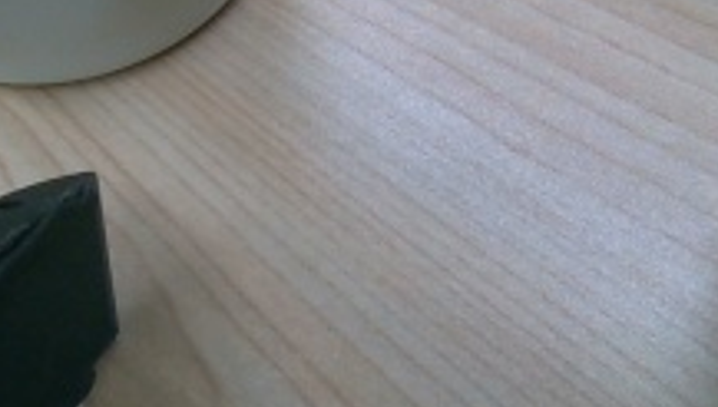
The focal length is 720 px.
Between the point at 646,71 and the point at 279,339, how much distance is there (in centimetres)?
6.9

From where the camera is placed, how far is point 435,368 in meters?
0.096

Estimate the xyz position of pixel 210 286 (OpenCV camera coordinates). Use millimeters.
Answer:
(-20, 11, 101)

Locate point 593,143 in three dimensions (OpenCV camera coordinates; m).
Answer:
(0.035, -0.009, 0.106)

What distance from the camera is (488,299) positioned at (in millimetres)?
99

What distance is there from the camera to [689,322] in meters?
0.096

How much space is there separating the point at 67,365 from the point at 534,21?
84 millimetres

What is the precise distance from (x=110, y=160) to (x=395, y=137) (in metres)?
0.043

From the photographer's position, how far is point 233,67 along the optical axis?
11.4 cm

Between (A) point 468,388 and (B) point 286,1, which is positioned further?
(B) point 286,1

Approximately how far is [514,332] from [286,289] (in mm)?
31

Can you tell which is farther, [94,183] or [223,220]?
[223,220]

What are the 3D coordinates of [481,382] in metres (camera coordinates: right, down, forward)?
(0.016, 0.023, 0.095)

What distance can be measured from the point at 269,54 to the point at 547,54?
1.75 inches

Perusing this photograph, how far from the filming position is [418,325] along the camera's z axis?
98 mm

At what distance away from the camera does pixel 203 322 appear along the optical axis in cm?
9.9

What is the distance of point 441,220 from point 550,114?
0.024 meters

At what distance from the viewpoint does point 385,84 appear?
0.111 m

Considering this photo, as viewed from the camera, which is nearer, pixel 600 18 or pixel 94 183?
pixel 94 183

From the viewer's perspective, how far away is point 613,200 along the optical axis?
10.3 centimetres

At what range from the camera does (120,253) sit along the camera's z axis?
104 millimetres
